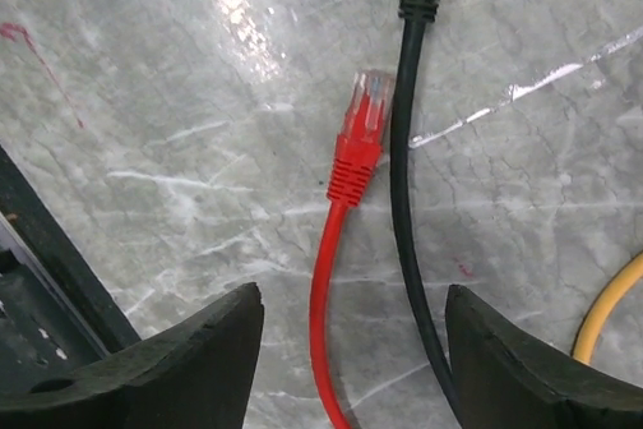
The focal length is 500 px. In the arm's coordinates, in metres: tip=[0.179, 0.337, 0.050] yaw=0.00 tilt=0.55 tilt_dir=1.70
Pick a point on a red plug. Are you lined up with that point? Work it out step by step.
Red plug: pixel (357, 148)
Going straight down, the gripper lands at: (363, 253)
Offset right in the picture ≈ 0.000 m
Offset up in the picture ≈ 0.040 m
Picture right, in the arm's axes = (cos(yaw), sin(yaw)) = (cos(0.00), sin(0.00)) = (1.000, 0.000)
Picture up, in the arm's axes = (-sin(yaw), cos(yaw)) = (0.000, 1.000)
Move = offset right × picture right + offset up × picture up = 0.000 × (1.000, 0.000) + 0.040 × (0.000, 1.000) = (0.000, 0.040) m
New position = tip + move = (0.179, 0.337) + (0.000, 0.040) = (0.179, 0.377) m
Distance to move = √(0.000² + 0.040²) = 0.040 m
Lined up (within 0.02 m)? 0.040 ≥ 0.02, so no
